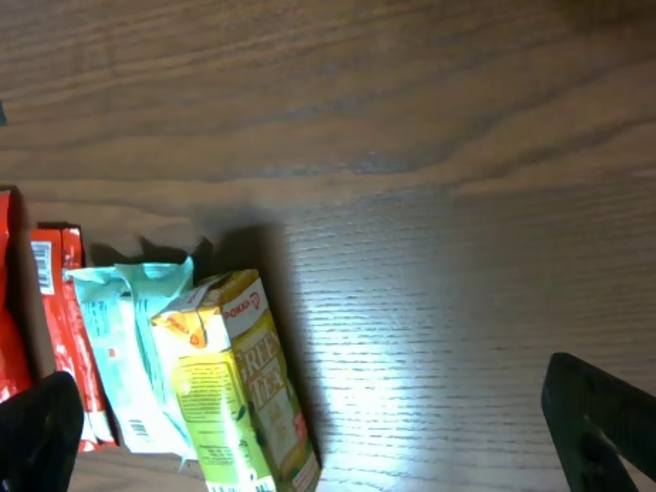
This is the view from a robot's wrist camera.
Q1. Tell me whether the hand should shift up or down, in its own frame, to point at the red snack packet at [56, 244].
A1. down

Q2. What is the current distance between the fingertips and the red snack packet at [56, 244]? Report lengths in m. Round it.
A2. 0.24 m

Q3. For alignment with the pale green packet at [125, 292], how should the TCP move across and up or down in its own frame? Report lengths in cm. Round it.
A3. 10 cm left / 6 cm down

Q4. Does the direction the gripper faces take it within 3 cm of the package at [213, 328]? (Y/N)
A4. N

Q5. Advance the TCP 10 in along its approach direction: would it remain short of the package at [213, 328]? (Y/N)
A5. N

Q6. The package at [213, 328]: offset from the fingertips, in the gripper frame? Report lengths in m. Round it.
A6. 0.04 m left / 0.05 m down / 0.10 m forward

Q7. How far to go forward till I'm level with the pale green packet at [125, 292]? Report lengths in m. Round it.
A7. 0.14 m

